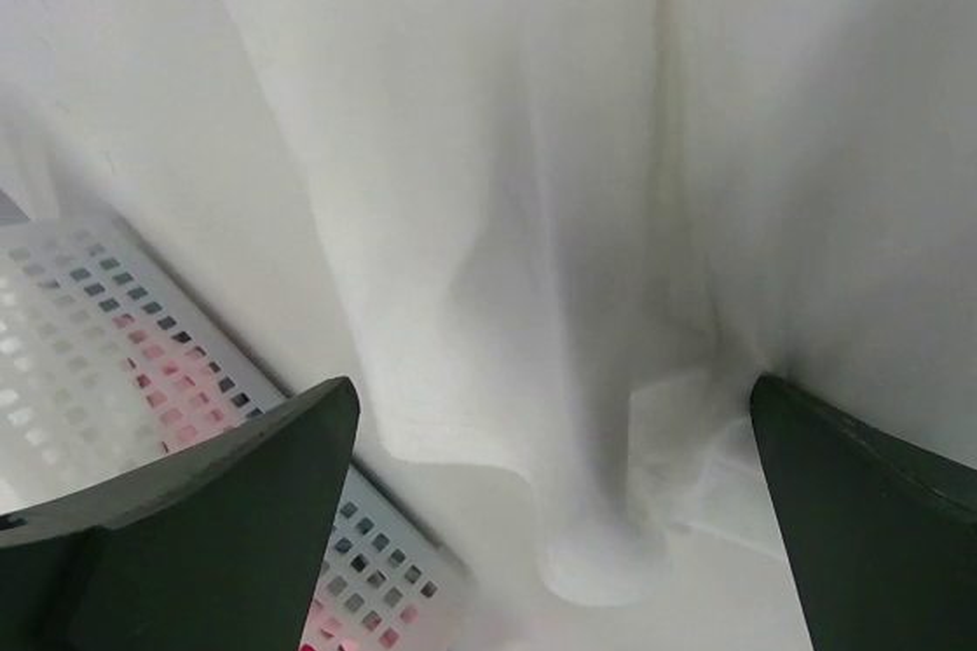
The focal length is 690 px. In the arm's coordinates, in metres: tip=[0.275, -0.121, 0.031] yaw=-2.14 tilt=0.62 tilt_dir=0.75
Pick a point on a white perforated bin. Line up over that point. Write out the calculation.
White perforated bin: at (117, 372)
Going straight down, the gripper lands at: (591, 351)
Offset right in the picture ≈ -0.215 m
Offset up in the picture ≈ -0.103 m
Picture right, in the arm's axes = (cos(yaw), sin(yaw)) = (cos(-2.14), sin(-2.14)) = (-0.539, -0.842)
Picture up, in the arm's axes = (-sin(yaw), cos(yaw)) = (0.842, -0.539)
Move = offset right * picture right + offset up * picture up = -0.215 * (-0.539, -0.842) + (-0.103) * (0.842, -0.539) = (0.029, 0.237) m
Target = tip + move = (0.275, -0.121) + (0.029, 0.237) = (0.304, 0.116) m
Distance to move = sqrt(0.029^2 + 0.237^2) = 0.239 m
Lined up before the move (within 0.02 m)? 0.239 >= 0.02, so no
